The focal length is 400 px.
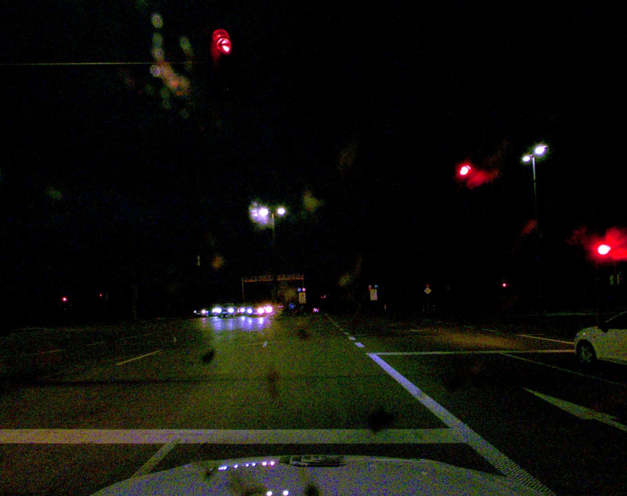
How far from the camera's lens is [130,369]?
363 inches

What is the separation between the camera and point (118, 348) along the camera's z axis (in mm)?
14451

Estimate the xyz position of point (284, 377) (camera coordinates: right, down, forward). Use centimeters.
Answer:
(-60, 266, 817)

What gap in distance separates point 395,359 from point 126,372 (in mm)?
6650

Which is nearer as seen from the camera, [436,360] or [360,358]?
[436,360]

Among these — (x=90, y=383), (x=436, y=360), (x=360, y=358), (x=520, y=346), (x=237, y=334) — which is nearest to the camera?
(x=90, y=383)

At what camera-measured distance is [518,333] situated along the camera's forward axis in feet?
59.5

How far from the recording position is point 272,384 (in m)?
7.44

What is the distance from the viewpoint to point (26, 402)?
6.14 meters

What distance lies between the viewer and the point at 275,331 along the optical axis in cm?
2220

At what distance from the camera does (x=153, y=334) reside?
70.9ft

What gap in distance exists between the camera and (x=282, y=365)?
32.0 ft

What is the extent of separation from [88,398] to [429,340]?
12285 millimetres

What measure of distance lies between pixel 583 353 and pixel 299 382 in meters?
6.61

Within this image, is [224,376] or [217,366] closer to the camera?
[224,376]

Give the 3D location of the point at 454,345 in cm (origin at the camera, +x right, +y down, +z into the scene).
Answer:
(490, 332, 1376)

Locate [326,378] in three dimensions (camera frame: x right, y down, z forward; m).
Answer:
(0.27, 2.60, 7.92)

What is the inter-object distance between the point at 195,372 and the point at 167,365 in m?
1.44

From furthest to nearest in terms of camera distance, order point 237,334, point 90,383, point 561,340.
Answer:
point 237,334 → point 561,340 → point 90,383

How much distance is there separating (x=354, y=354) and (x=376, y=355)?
72 centimetres

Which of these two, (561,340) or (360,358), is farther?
(561,340)

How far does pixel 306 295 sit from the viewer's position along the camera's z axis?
72.3 metres

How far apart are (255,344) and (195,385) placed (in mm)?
7912
